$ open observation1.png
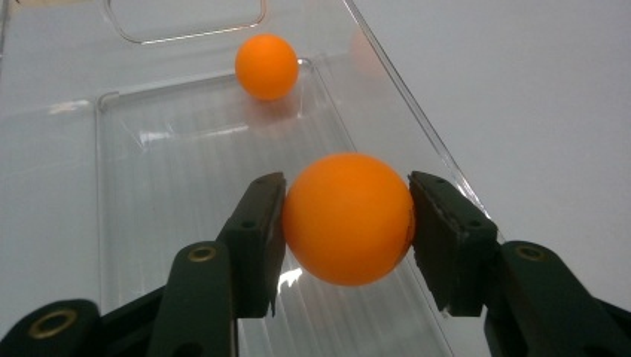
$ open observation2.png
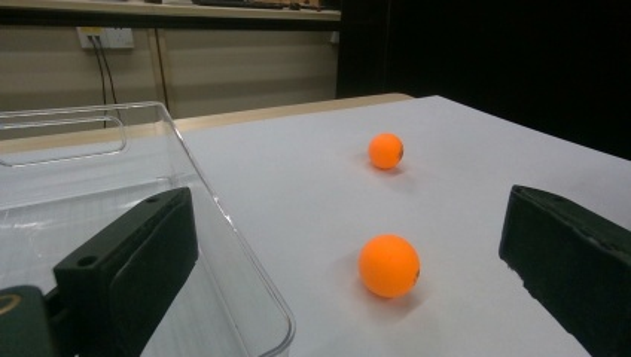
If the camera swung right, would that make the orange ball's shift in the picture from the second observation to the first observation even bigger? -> Yes
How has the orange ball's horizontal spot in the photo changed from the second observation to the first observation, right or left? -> Left
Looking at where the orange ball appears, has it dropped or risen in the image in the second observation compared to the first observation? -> Dropped
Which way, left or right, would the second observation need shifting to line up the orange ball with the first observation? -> Left
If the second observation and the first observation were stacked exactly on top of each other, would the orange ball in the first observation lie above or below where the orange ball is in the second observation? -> Above
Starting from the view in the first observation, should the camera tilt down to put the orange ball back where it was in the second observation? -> No
